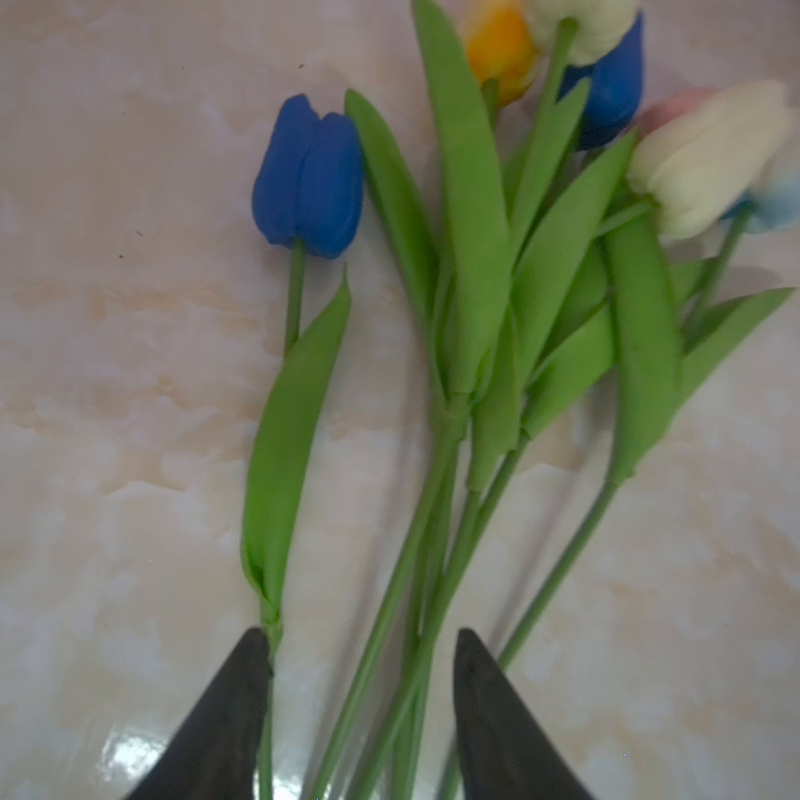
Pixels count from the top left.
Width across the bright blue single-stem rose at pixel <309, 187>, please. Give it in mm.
That'd be about 32 mm.

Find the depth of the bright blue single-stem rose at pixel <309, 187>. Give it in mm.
The depth is 137 mm.

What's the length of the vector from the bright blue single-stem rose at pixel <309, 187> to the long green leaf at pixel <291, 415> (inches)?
I get 2.7 in.

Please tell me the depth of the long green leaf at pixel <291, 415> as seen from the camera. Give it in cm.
Somewhere near 15.1 cm.

